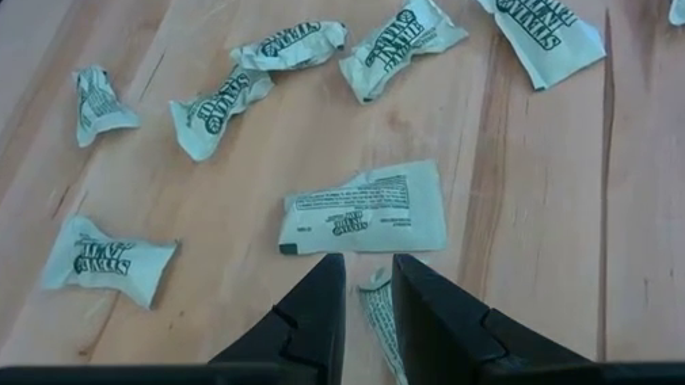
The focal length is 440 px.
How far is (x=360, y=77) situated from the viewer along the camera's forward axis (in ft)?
0.617

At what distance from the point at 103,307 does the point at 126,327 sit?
1.5cm

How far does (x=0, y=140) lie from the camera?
23.5 centimetres

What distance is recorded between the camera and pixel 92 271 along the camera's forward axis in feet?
0.578

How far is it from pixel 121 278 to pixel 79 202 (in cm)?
5.6

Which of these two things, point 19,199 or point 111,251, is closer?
point 111,251

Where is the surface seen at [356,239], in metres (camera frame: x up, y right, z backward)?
(-0.017, 0.005, -0.163)

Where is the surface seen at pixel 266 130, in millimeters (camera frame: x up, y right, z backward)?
(27, -34, -197)

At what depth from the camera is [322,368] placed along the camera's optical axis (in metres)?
0.059

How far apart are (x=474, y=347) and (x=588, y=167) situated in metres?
0.120

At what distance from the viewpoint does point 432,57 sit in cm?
19.4

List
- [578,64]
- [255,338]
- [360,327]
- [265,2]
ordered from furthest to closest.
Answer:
1. [265,2]
2. [578,64]
3. [360,327]
4. [255,338]

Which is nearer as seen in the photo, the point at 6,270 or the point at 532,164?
the point at 532,164

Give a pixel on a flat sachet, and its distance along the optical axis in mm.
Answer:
[365, 212], 164 mm

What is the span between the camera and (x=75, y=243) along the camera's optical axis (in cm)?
18.5

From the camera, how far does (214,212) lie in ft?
0.605

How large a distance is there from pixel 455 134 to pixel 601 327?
0.273ft

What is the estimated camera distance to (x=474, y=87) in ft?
0.599
